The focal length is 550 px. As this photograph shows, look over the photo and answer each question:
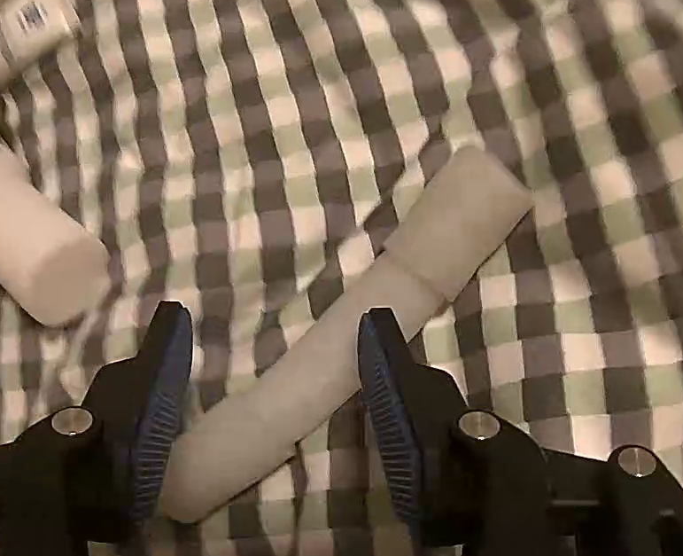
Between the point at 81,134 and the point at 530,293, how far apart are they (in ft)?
0.509

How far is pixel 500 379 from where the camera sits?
0.122 m

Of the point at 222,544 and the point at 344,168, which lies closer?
the point at 222,544

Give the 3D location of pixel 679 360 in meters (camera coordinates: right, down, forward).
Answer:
(0.073, 0.021, 0.102)

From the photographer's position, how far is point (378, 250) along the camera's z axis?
5.44 inches

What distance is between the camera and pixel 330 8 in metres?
0.158

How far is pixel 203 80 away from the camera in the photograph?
166 millimetres

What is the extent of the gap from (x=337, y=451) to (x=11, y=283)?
10.5 cm

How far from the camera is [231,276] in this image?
14.5cm

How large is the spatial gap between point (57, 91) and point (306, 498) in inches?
6.46

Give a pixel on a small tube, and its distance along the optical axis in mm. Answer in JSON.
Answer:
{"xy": [20, 27], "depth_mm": 169}

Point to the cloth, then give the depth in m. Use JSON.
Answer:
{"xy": [543, 27], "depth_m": 0.129}

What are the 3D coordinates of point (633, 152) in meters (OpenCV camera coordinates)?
(0.069, -0.026, 0.112)

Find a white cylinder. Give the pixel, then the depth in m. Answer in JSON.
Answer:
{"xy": [38, 249], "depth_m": 0.140}

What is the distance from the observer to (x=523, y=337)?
0.122m

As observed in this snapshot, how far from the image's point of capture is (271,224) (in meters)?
0.148

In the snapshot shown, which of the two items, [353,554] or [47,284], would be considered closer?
[353,554]

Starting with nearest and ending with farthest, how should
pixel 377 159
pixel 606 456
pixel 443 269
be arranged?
pixel 606 456 → pixel 443 269 → pixel 377 159

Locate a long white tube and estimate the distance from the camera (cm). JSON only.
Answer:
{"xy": [348, 329], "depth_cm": 13.2}

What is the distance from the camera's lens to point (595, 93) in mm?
117
